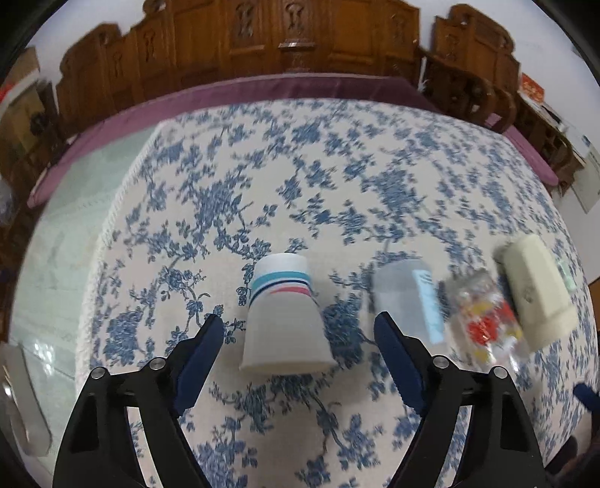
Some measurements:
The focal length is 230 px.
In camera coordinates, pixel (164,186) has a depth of 11.5 in.
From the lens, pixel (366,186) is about 11.2 in away.
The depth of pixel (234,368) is 7.2 in.
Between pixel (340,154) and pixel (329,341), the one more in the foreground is pixel (329,341).
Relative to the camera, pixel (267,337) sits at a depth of 5.4 in.
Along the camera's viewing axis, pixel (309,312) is 6.0 in out.
